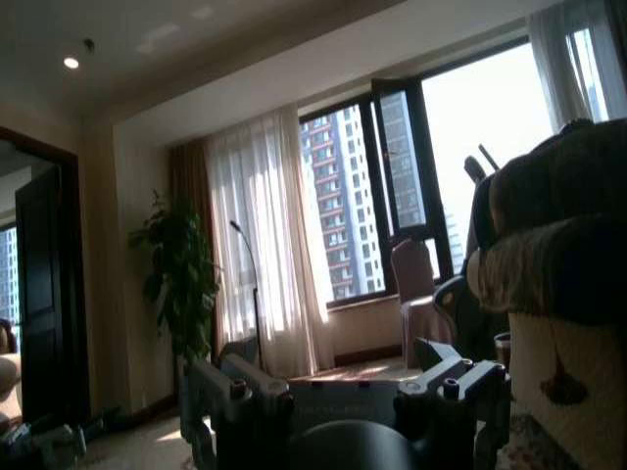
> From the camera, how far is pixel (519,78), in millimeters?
3437 millimeters
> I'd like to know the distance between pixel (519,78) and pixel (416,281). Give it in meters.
2.008 meters
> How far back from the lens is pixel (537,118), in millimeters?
3358 millimeters
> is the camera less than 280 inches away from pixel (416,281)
Yep
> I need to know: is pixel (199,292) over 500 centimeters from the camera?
Nope
